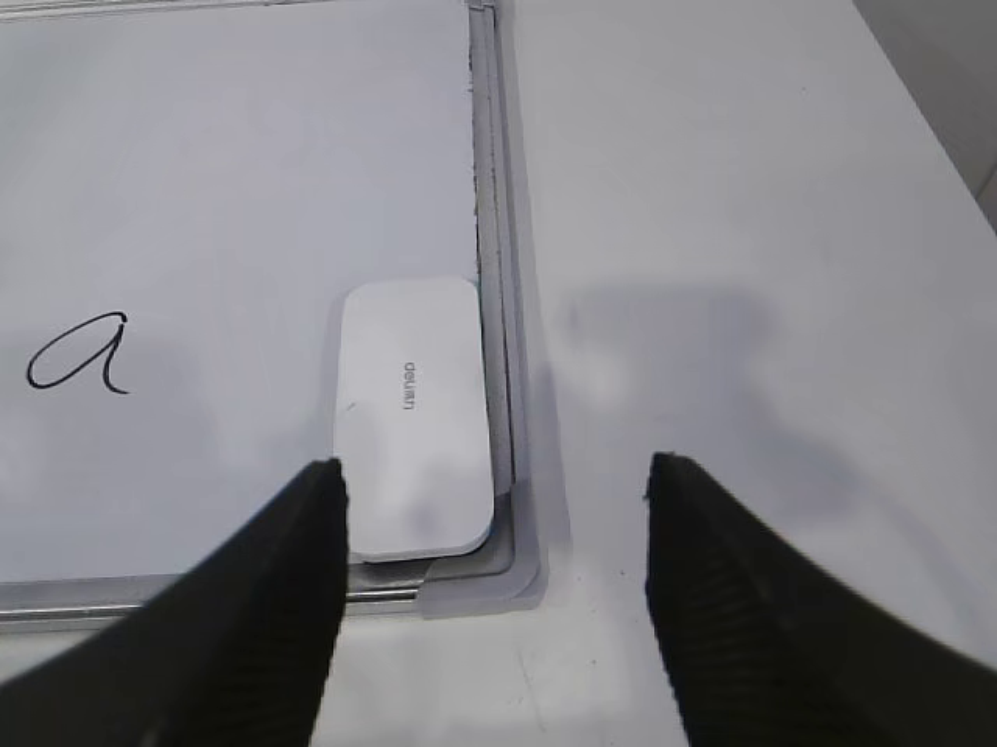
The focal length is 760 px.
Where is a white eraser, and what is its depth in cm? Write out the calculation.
Pixel: (410, 439)
Endpoints: (335, 425), (484, 413)
Span in the image = √((484 - 335)² + (425 - 413)²) = 149 px
Actual span ≈ 6.0 cm
Depth = focal length × actual span / span in the image = 760 × 6.0 / 149 = 30.6 cm
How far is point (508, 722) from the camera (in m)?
0.280
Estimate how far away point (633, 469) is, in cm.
33.6
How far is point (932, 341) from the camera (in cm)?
37.1
